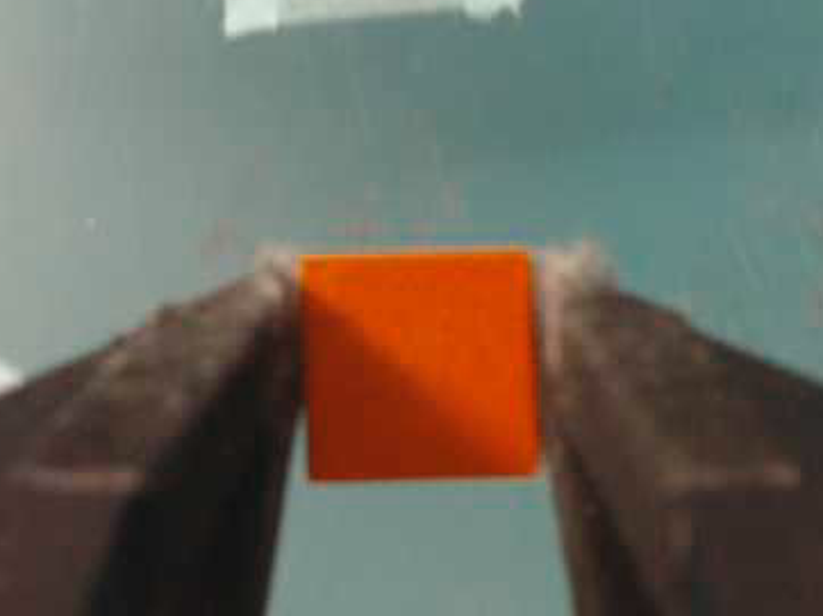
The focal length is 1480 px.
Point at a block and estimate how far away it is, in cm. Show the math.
Position in the image: (417, 362)
Endpoints: (416, 253), (426, 480)
Apparent size = √((426 − 416)² + (480 − 253)²) = 227 px
True size ≈ 2.4 cm
Depth = focal length × true size / apparent size = 1480 × 2.4 / 227 = 15.6 cm
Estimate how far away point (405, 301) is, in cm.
15.4
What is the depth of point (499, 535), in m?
0.295
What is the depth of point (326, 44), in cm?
31.6
